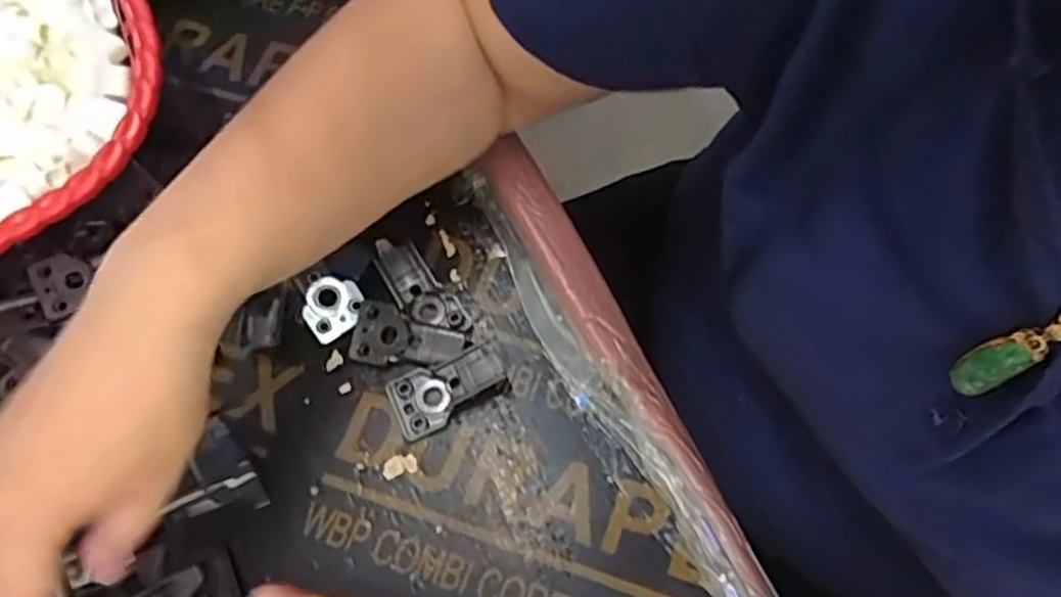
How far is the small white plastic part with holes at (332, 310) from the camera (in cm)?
40.5
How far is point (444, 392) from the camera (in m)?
0.378
